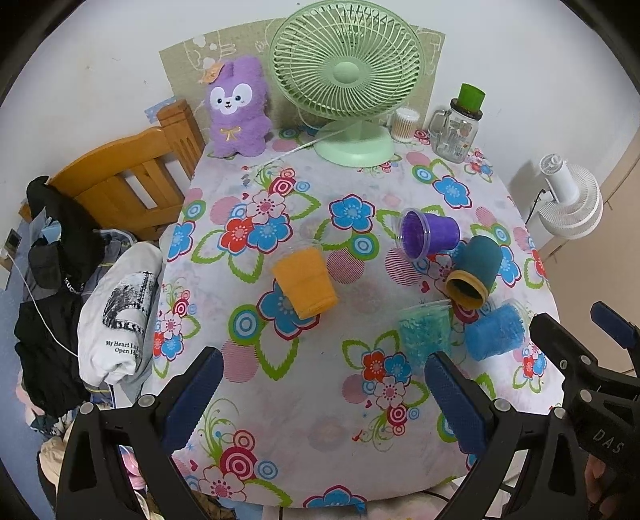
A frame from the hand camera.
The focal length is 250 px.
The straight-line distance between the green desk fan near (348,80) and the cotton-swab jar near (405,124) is 25.6 centimeters.
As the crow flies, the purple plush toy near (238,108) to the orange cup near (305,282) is 37.3 centimeters.
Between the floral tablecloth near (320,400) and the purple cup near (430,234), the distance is 25.5 centimeters.
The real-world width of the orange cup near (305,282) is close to 6.1 centimeters.
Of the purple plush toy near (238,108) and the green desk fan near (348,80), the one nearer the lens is the green desk fan.
